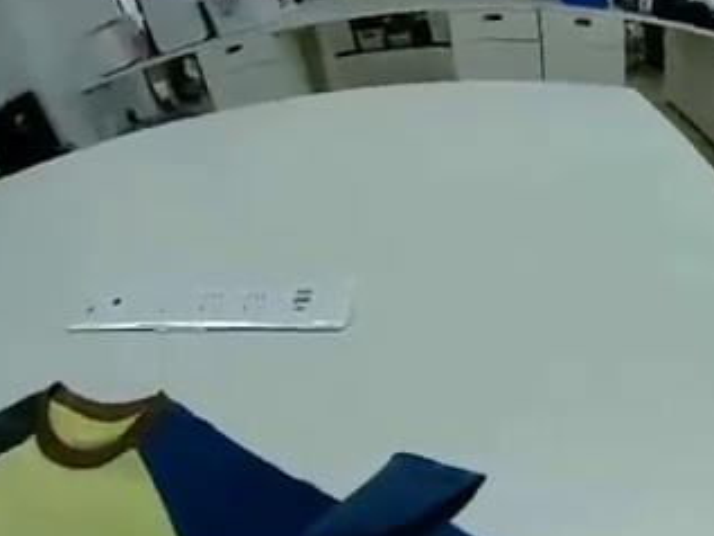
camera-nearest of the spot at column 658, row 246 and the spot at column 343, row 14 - the spot at column 658, row 246
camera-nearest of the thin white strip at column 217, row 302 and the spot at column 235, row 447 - the spot at column 235, row 447
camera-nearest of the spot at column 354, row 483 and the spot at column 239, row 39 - the spot at column 354, row 483
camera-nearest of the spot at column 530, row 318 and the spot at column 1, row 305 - the spot at column 530, row 318
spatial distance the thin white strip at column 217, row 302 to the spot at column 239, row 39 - 193 cm
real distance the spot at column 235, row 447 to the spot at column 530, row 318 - 23 cm
